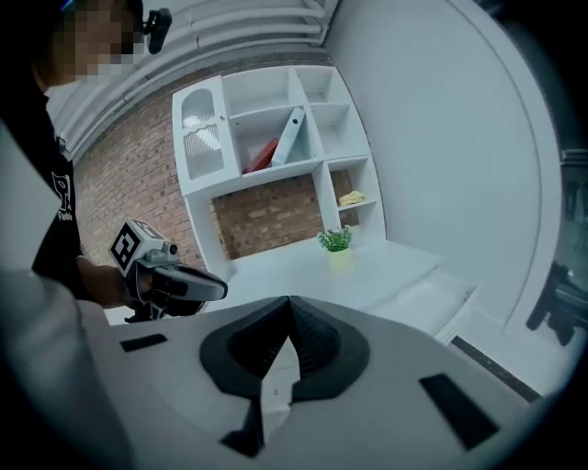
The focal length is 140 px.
1. Range to point x=344, y=320? Tell me briefly.
Looks like 6.1 cm.
2. Range to point x=193, y=117? Tell me briefly.
Looks like 50.0 cm.
3. Range to point x=401, y=318? Tell me briefly.
Looks like 35.9 cm.
4. Range to point x=309, y=181? Tell me briefly.
Looks like 94.5 cm.
5. Range to point x=300, y=228? Tell me briefly.
Looks like 98.1 cm.
6. Range to point x=268, y=229? Tell me briefly.
Looks like 95.2 cm.
7. Point x=251, y=192: more than 210 cm from the lens or not? Return a boolean.
False
